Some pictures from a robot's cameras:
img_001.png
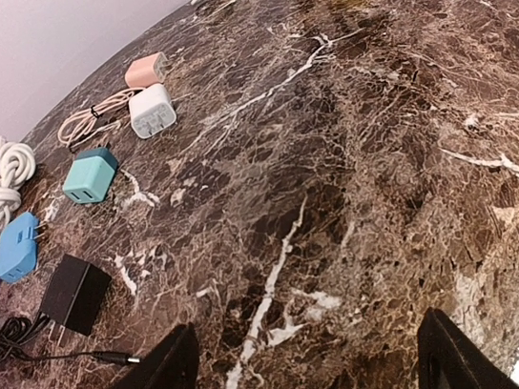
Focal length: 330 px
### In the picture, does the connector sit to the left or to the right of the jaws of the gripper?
Left

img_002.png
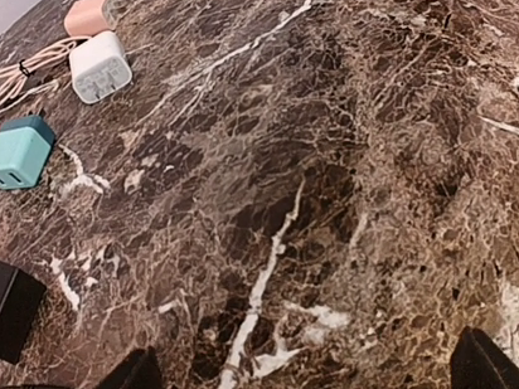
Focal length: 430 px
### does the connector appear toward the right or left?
Left

